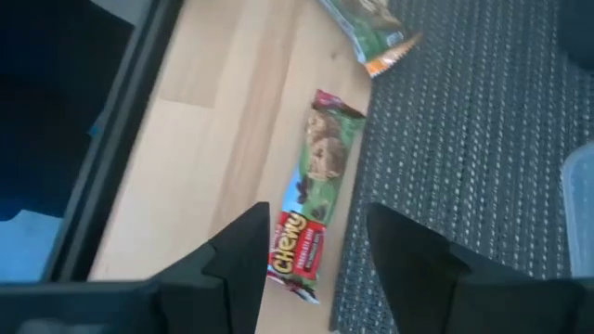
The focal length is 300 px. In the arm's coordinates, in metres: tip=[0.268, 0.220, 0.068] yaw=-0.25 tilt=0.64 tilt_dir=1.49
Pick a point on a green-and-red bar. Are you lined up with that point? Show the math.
Green-and-red bar: at (316, 194)
Spot straight below the gripper: (330, 228)
Gap right in the image ≈ -0.008 m
Gap up in the image ≈ 0.019 m
Image right, in the arm's axes = (cos(yaw), sin(yaw)) = (cos(-0.25), sin(-0.25)) = (0.969, -0.247)
Image up, in the arm's axes = (-sin(yaw), cos(yaw)) = (0.247, 0.969)
Move = gap right × image right + gap up × image up = -0.008 × (0.969, -0.247) + 0.019 × (0.247, 0.969) = (-0.003, 0.020) m
Goal = tip + move = (0.268, 0.220) + (-0.003, 0.020) = (0.265, 0.240) m
Distance to move = √((-0.003)² + 0.020²) = 0.02022 m
Lined up (within 0.02 m)? 0.02022 ≥ 0.02, so no
